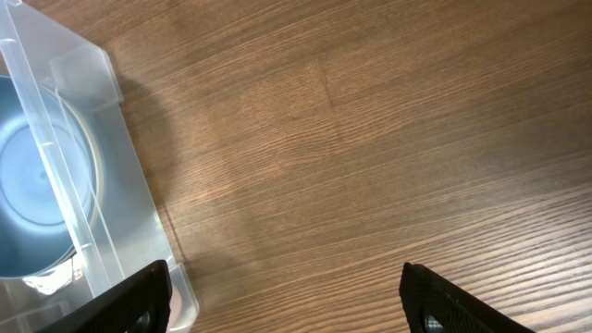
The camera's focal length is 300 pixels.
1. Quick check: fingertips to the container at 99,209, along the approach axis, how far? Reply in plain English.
Something like 149 mm.
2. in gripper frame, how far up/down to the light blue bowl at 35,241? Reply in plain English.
Move 146 mm down.
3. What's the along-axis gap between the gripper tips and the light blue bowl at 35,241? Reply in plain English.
194 mm ahead.
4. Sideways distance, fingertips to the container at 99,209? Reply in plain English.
Roughly 171 mm left.
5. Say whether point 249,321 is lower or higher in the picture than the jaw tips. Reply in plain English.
In the picture, point 249,321 appears lower than the jaw tips.
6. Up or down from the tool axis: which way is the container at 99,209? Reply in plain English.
It's down in the gripper's frame.
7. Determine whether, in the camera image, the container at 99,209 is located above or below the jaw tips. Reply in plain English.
In the camera image, the container at 99,209 is above the jaw tips.
